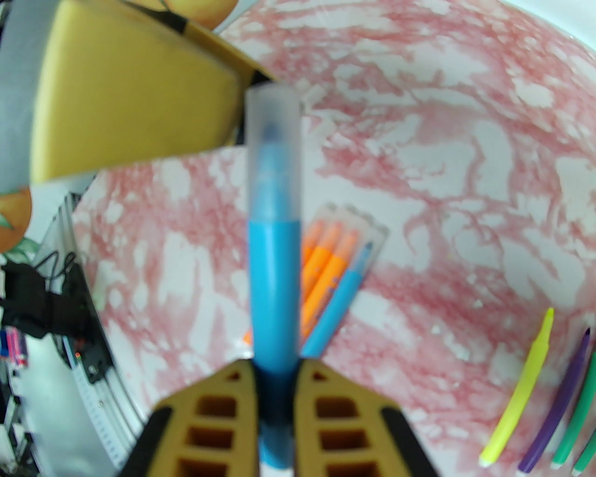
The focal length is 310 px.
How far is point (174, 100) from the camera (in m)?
0.052
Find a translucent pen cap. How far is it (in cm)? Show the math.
Location: (272, 103)
Edge pixels: (247, 153), (300, 152)
Size in pixels = sqrt((300 - 247)^2 + (153 - 152)^2) = 53 px
Real size ≈ 1.3 cm
Depth = focal length * real size / size in pixels = 310 * 1.3 / 53 = 7.6 cm
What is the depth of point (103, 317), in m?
0.355
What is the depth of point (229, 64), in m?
0.098
